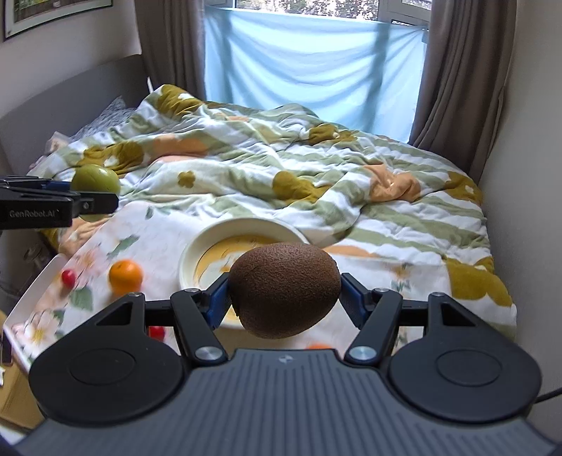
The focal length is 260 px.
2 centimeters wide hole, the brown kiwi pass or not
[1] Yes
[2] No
2
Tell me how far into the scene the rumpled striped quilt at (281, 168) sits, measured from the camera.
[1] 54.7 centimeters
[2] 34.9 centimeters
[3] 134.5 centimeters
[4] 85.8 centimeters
4
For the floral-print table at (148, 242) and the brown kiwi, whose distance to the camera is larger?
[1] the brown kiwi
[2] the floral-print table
2
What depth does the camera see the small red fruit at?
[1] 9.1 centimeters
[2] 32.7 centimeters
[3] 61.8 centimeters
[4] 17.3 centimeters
2
